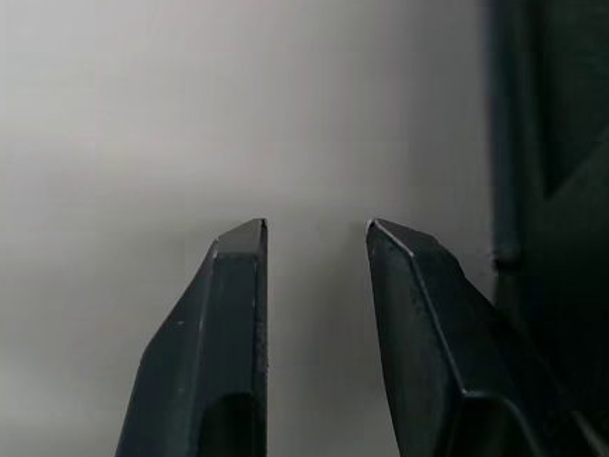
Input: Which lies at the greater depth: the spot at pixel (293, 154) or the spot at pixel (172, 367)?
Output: The spot at pixel (293, 154), by depth.
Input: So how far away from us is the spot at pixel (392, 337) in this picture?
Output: Estimated at 82 mm.
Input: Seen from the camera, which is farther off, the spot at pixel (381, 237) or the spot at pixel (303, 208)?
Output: My answer is the spot at pixel (303, 208).
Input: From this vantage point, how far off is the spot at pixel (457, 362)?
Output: It's 62 mm away.
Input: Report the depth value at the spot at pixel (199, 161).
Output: That's 112 mm.
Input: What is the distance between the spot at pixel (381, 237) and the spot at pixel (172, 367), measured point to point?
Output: About 37 mm.
